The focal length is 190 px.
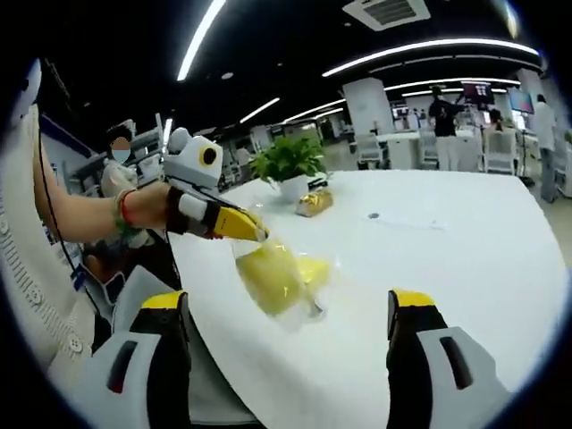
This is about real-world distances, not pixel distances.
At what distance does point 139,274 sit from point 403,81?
6.550 meters

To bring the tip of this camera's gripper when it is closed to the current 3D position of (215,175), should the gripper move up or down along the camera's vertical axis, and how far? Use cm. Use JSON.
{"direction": "up", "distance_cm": 10.6}

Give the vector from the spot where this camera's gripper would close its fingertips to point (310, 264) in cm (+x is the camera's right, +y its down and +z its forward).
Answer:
(4.0, 6.0, 27.2)

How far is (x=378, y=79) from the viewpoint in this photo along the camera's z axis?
4.099 m

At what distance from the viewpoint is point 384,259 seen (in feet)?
1.256

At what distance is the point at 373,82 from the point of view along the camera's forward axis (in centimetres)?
421.4

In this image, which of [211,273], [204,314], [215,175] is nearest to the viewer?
[215,175]

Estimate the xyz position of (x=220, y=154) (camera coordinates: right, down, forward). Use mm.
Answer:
(-96, -82, 250)

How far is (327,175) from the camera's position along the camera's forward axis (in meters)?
1.185

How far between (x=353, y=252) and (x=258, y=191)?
1.122m

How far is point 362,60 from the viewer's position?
2785mm

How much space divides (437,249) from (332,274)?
0.263m

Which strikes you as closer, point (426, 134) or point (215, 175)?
point (215, 175)

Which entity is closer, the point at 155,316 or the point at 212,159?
the point at 155,316

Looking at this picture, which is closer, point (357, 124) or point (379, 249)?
point (379, 249)

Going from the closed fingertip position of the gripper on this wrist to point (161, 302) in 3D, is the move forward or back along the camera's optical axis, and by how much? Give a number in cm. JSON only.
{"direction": "back", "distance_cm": 4.7}

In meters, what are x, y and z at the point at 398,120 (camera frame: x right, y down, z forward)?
(3.229, -2.656, 4.348)

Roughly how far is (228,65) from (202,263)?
3610 millimetres

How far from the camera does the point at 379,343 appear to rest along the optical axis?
21.0cm

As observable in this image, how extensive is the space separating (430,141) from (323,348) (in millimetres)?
3080

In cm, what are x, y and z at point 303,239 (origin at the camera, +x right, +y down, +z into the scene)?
(5.1, 9.0, 59.1)

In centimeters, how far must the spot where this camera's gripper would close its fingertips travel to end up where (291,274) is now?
4.6

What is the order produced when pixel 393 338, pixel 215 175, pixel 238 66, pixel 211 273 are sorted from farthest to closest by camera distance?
pixel 238 66 → pixel 211 273 → pixel 215 175 → pixel 393 338

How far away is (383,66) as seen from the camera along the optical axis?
3.508 metres

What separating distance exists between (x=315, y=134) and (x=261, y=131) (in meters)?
1.599

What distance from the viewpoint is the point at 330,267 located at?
0.427m

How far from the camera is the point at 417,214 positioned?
0.498 metres
